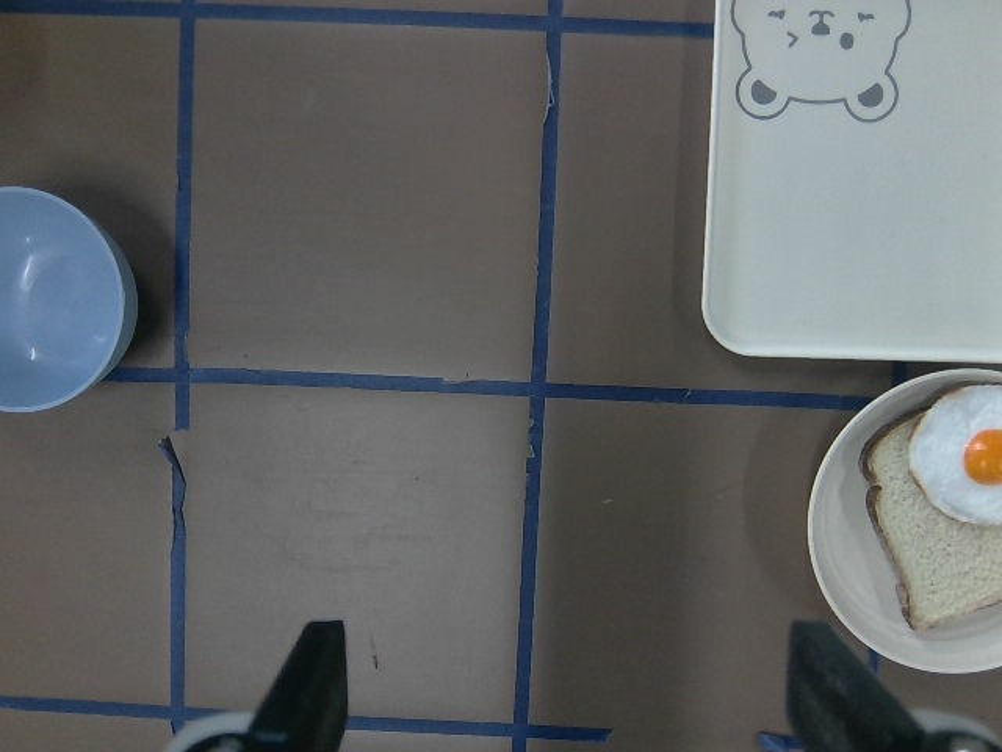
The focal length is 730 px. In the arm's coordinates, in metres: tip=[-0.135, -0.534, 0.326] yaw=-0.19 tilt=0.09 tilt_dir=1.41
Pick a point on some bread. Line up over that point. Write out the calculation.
Bread: at (947, 560)
Where the gripper would land: (529, 451)
Error right in the image ~ 0.271 m
Error up in the image ~ -0.076 m
Image right, in the arm's axes = (cos(yaw), sin(yaw)) = (cos(-0.19), sin(-0.19)) = (0.982, -0.189)
Image up, in the arm's axes = (-sin(yaw), cos(yaw)) = (0.189, 0.982)
Move = error right * image right + error up * image up = 0.271 * (0.982, -0.189) + (-0.076) * (0.189, 0.982) = (0.252, -0.126) m
Target = tip + move = (-0.135, -0.534) + (0.252, -0.126) = (0.117, -0.660) m
Length of the move = sqrt(0.252**2 + (-0.126)**2) = 0.282 m
Lined up before moving (within 0.02 m)? 0.282 >= 0.02, so no
